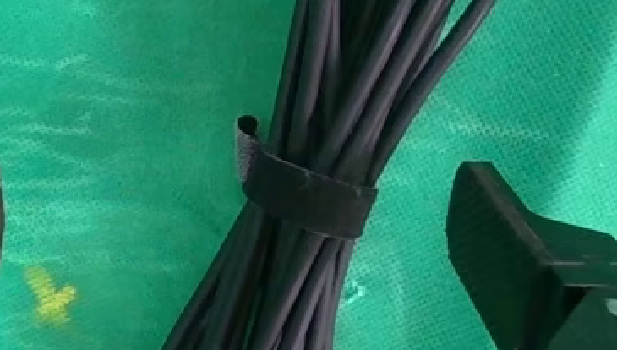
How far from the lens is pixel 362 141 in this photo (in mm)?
148

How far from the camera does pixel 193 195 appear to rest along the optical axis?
17.7 centimetres

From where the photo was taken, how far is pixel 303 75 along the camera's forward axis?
14.7 cm

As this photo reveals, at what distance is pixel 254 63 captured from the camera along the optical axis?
172 millimetres

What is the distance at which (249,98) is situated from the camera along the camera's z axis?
6.82 inches

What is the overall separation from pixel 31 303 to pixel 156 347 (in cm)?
3.4

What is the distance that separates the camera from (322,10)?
0.144m

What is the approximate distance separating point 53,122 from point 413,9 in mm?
86

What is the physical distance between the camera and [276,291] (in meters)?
0.152

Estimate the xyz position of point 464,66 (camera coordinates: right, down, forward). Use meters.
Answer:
(0.035, -0.025, 0.176)

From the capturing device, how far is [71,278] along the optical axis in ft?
0.587

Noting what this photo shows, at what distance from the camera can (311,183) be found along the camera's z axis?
0.476 ft

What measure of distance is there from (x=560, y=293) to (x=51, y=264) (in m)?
0.116

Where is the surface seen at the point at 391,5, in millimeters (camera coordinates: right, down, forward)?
(15, -33, 144)

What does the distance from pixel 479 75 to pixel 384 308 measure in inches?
2.41

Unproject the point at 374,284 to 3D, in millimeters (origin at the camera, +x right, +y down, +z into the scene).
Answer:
(15, 27, 188)

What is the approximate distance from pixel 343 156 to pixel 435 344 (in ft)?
0.224

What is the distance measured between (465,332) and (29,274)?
11.0 centimetres
